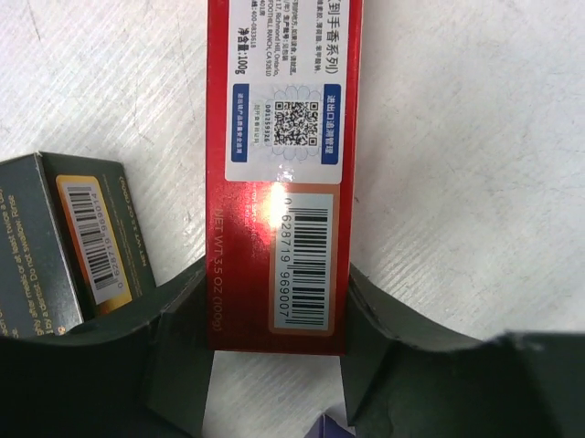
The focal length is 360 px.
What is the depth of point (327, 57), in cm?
10.5
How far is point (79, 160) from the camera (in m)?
0.127
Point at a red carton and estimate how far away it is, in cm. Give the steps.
Pixel: (283, 57)
Opposite edges: (207, 173), (353, 177)
Apparent size = √((353 - 207)² + (177 - 173)²) = 146 px
Physical size ≈ 4.5 cm
Depth = focal length · physical size / apparent size = 360 · 4.5 / 146 = 11.1 cm
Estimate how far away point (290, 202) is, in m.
0.110
